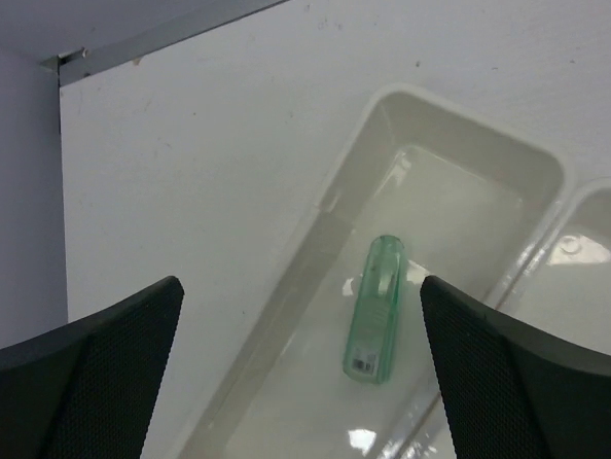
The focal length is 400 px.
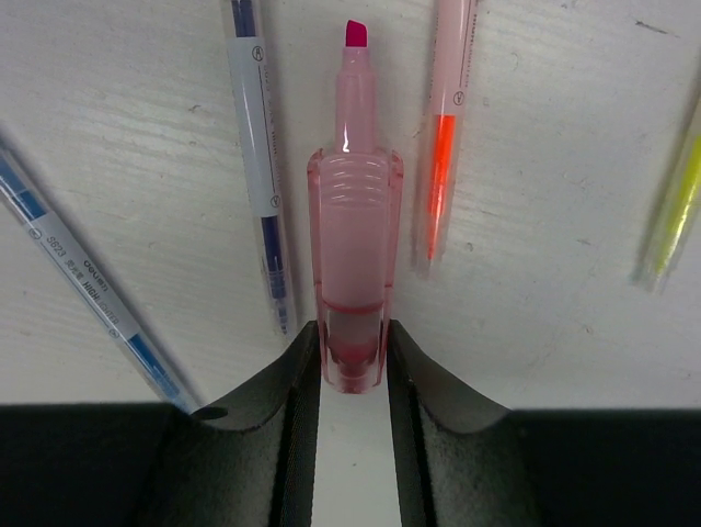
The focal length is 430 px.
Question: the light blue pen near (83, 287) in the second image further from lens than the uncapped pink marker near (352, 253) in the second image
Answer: Yes.

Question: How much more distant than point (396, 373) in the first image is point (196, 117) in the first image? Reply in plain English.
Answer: About 3.1 inches further away.

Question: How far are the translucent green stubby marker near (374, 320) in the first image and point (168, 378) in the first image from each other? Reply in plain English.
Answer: Best guess: 6.6 inches.

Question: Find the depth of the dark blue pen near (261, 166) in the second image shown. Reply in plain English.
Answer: Roughly 4.9 inches.

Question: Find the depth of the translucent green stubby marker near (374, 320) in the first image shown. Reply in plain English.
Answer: Depth: 8.9 inches.

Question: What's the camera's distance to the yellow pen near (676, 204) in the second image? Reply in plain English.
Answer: 5.3 inches, roughly.

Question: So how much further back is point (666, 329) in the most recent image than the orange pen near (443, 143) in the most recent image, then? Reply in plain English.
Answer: Looks like 1.5 inches.

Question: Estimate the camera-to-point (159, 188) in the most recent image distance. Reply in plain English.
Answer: Somewhere near 5.3 inches.

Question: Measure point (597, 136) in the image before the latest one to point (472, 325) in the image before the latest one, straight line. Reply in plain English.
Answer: They're about 6.6 inches apart.

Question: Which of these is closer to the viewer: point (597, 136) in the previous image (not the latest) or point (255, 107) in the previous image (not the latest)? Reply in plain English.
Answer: Should be point (597, 136) in the previous image (not the latest).

